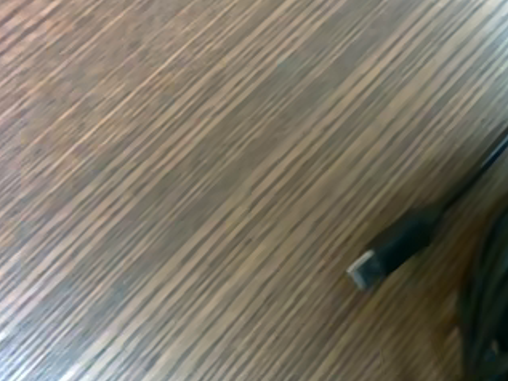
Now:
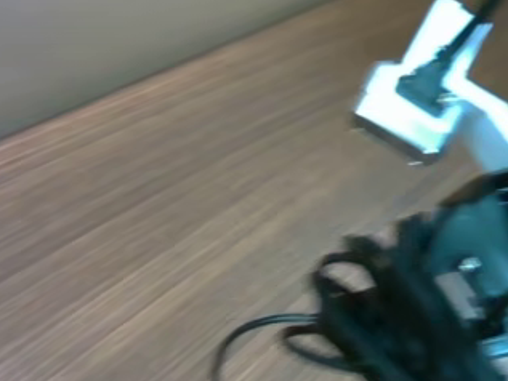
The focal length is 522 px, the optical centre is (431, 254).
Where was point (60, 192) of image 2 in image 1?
out of view
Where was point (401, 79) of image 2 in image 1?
moved
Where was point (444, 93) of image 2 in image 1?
moved
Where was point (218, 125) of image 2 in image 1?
out of view
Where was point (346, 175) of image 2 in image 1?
out of view
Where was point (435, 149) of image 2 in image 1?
moved
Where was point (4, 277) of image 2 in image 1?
out of view
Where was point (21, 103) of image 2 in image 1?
out of view
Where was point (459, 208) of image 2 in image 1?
moved
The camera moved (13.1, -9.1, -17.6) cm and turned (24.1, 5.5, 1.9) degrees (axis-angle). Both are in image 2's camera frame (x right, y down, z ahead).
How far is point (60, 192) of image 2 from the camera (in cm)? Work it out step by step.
Match in image 1: out of view, so can't triangulate
Estimated depth ≈ 36.6 cm
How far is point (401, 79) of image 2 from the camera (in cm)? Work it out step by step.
Match in image 1: it moved, so can't triangulate
Estimated depth ≈ 19.7 cm
